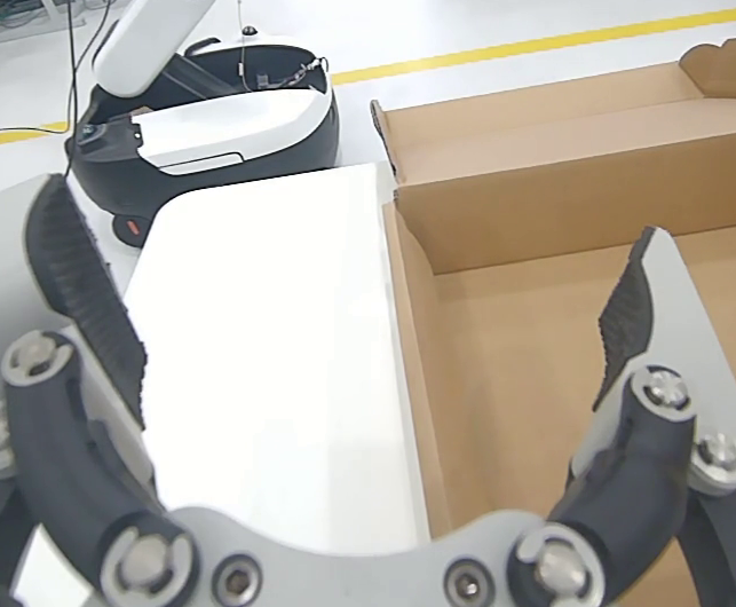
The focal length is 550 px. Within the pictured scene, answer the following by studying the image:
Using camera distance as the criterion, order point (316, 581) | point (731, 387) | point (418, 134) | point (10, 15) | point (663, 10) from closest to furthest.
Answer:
point (316, 581)
point (731, 387)
point (418, 134)
point (663, 10)
point (10, 15)

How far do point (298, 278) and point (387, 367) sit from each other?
97mm

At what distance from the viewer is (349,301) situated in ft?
1.24

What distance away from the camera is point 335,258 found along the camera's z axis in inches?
15.82

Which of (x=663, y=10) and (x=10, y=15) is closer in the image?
(x=663, y=10)

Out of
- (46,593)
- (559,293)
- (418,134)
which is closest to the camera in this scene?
(46,593)

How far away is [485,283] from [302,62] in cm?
138.0

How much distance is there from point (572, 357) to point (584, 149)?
0.13 m

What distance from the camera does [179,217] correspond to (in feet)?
1.48

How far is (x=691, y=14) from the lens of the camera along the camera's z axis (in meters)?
1.89

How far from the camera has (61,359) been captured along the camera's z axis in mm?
82

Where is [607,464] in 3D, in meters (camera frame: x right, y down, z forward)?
(0.032, 0.022, 0.079)

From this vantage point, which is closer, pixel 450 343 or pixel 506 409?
pixel 506 409

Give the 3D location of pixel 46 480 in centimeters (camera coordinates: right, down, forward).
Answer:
(-4.2, 2.3, 7.4)

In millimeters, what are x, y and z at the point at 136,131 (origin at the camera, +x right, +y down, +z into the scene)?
(-579, -423, 1296)

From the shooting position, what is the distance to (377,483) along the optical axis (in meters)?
0.30

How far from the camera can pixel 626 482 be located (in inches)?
2.99

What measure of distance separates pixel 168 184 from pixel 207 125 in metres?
0.17

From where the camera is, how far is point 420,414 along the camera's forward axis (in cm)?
23.0

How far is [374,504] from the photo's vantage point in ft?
0.97

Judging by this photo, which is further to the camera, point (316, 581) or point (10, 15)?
point (10, 15)

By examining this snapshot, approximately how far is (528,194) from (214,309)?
0.22m

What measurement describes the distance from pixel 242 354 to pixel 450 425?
0.16 meters
